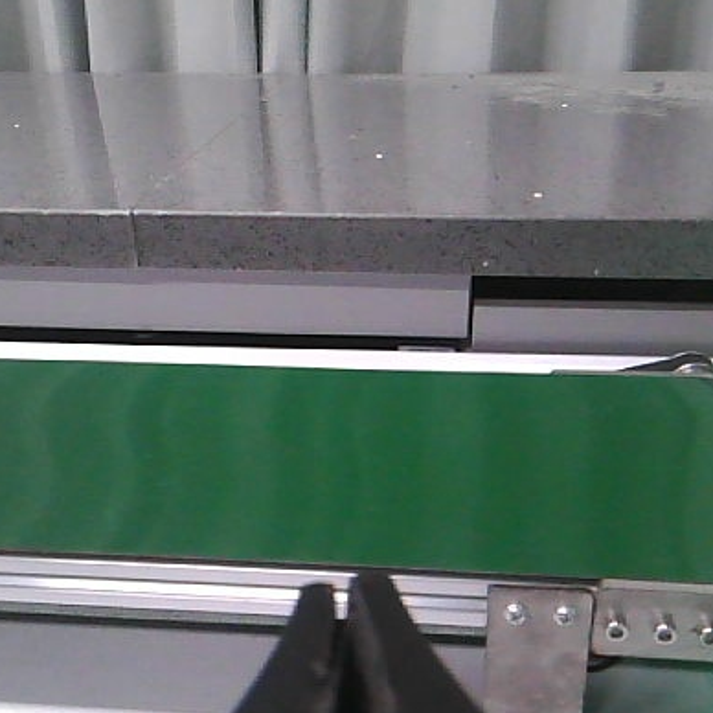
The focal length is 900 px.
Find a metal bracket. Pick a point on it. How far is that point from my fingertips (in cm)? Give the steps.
Where the fingertips would meet: at (356, 647), depth ≈ 11.7 cm
Metal bracket: at (537, 625), depth ≈ 28.9 cm
Forward = object depth - fingertip depth = 28.9 - 11.7 = 17.2 cm
Right of the fingertips ≈ 5.9 cm
Down from the fingertips ≈ 3.9 cm
Straight-line distance = sqrt(forward^2 + right^2 + down^2) = sqrt(17.2^2 + 5.9^2 + 3.9^2) = 18.6 cm
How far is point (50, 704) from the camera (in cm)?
33.8
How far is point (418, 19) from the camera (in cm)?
108.2
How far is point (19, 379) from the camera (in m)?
0.424
